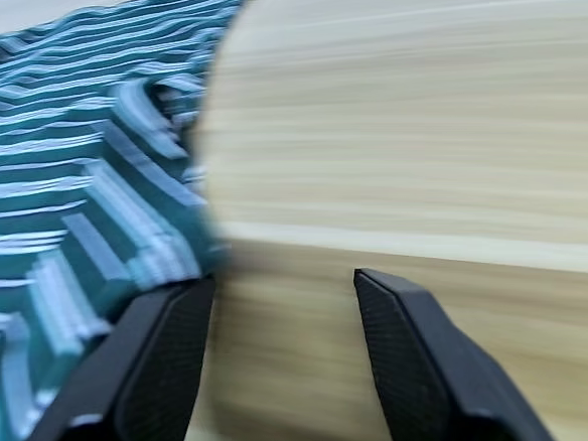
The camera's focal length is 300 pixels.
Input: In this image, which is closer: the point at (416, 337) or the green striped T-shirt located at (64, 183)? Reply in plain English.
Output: The point at (416, 337), it seems.
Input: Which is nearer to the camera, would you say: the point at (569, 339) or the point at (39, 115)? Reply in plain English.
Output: Should be the point at (569, 339).
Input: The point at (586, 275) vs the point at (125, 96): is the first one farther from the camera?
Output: No.
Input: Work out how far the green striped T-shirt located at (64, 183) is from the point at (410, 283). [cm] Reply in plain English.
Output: Straight line: 16.1 cm.
